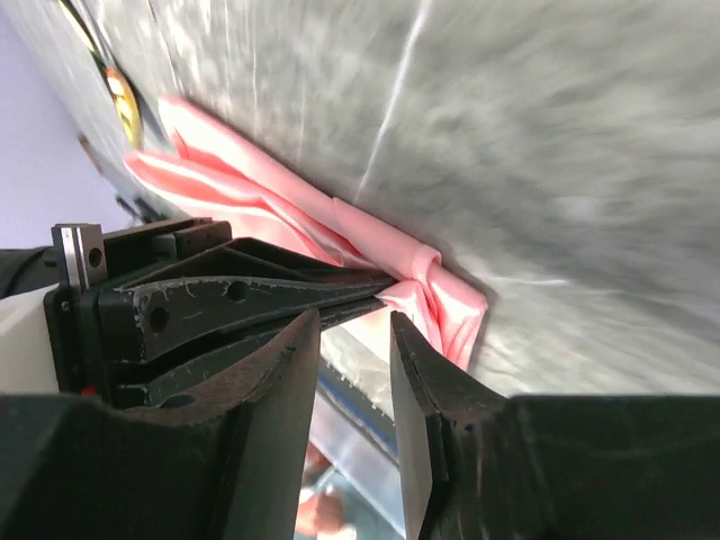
how far the point at (90, 266) from the point at (448, 160)
In m, please.
About 0.120 m

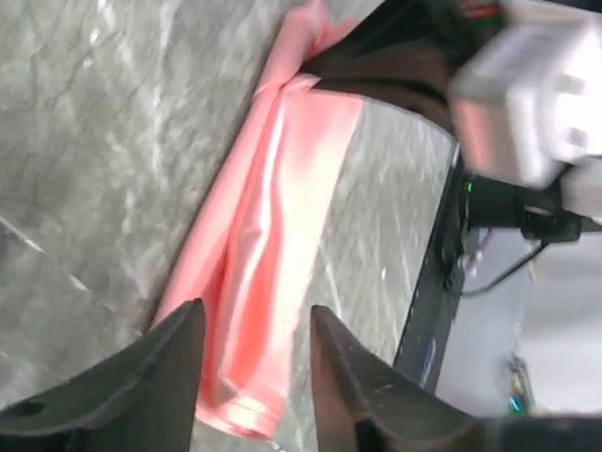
how far the point at (572, 288) from the point at (23, 293)
In m, please.
About 1.414 m

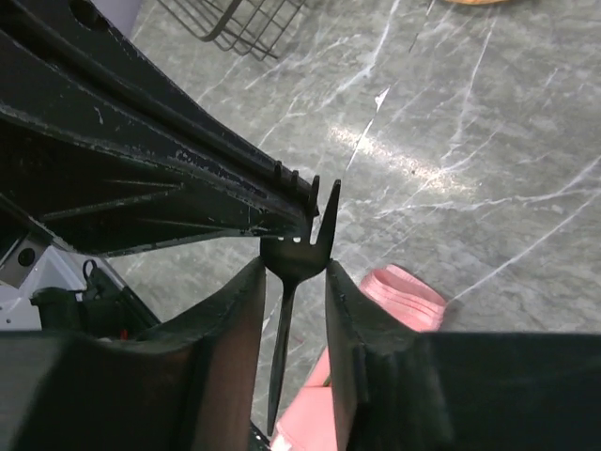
how far the point at (567, 158) from the point at (25, 152)
In m, please.
About 0.372 m

